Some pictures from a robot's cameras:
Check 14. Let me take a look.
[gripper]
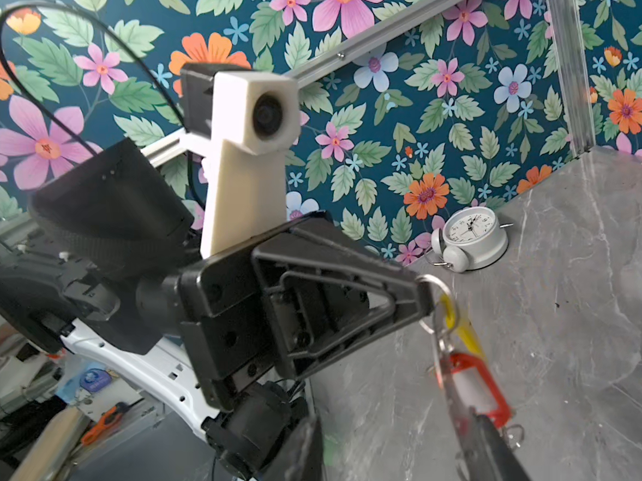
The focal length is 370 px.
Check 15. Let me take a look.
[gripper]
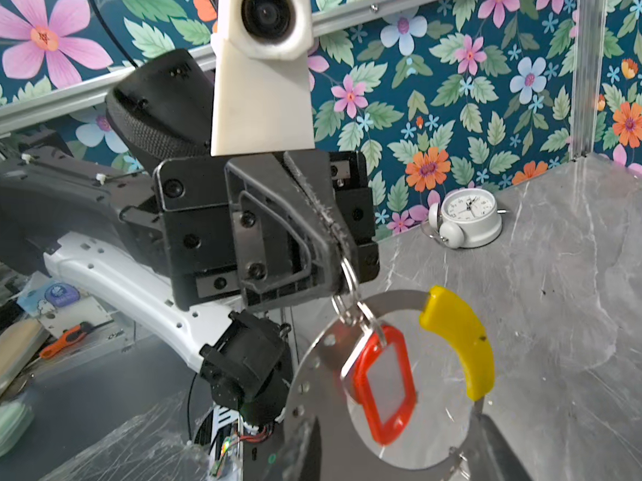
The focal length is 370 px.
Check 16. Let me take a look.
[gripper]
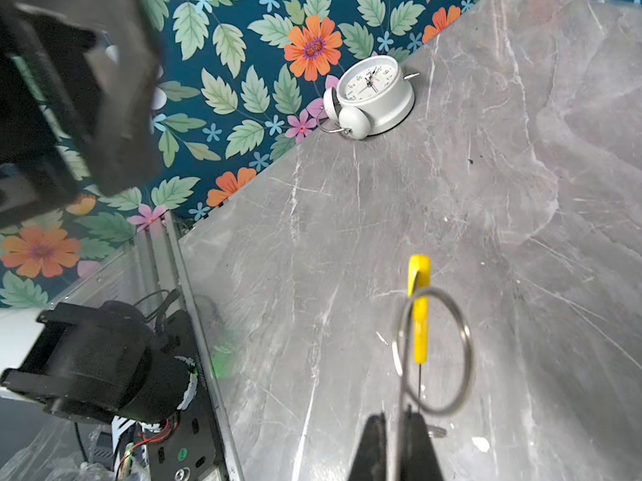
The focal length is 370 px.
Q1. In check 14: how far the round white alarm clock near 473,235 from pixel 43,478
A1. 86.0 centimeters

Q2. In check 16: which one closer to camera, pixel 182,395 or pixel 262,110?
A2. pixel 182,395

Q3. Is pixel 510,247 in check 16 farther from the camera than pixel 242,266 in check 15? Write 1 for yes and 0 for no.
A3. 1

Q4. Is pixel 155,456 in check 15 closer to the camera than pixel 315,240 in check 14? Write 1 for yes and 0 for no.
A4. 0

